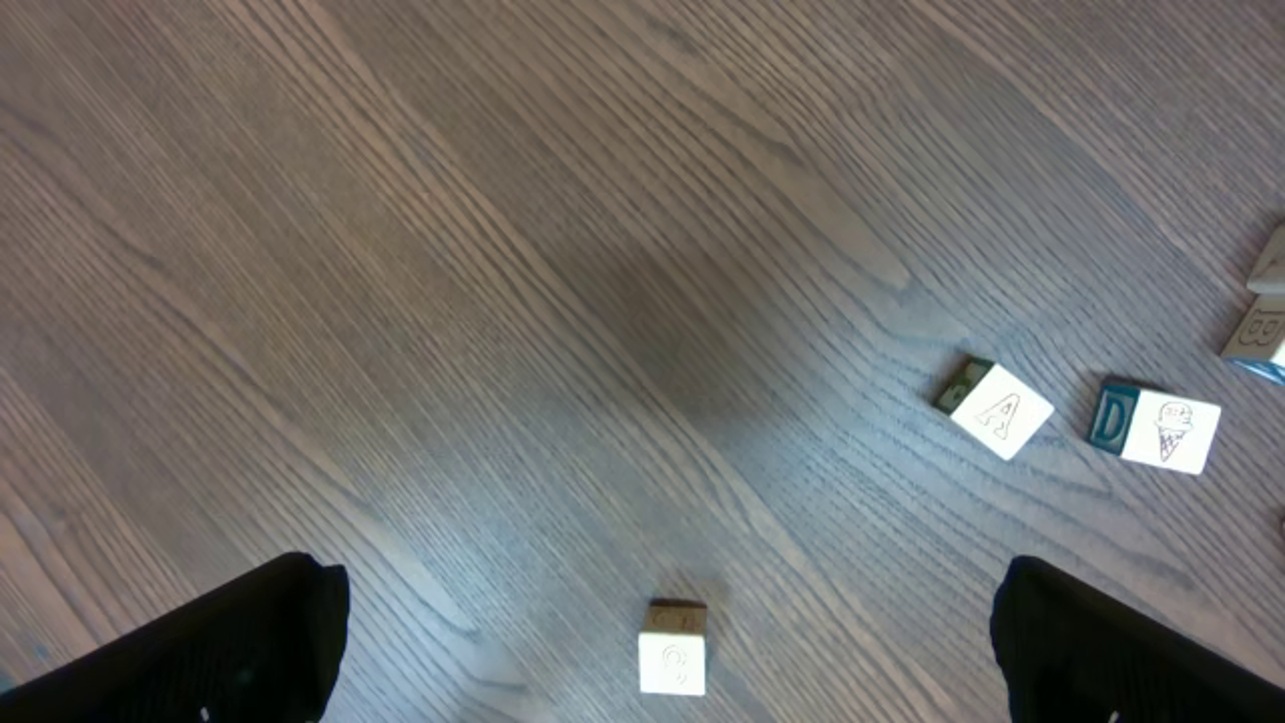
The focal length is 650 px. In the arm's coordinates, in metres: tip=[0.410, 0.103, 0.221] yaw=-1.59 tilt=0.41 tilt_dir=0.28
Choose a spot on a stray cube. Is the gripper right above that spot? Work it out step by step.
Stray cube: pixel (671, 639)
Going straight down, the gripper lands at: (702, 403)
Offset right in the picture ≈ -0.011 m
Offset up in the picture ≈ -0.108 m
Picture right, in the arm's axes = (cos(yaw), sin(yaw)) = (cos(-1.59), sin(-1.59)) = (-0.019, -1.000)
Picture up, in the arm's axes = (-sin(yaw), cos(yaw)) = (1.000, -0.019)
Move = offset right × picture right + offset up × picture up = -0.011 × (-0.019, -1.000) + (-0.108) × (1.000, -0.019) = (-0.108, 0.013) m
Target = tip + move = (0.410, 0.103) + (-0.108, 0.013) = (0.302, 0.116) m
Length of the move = √((-0.108)² + 0.013²) = 0.109 m
Lined up (within 0.02 m)? 0.109 ≥ 0.02, so no
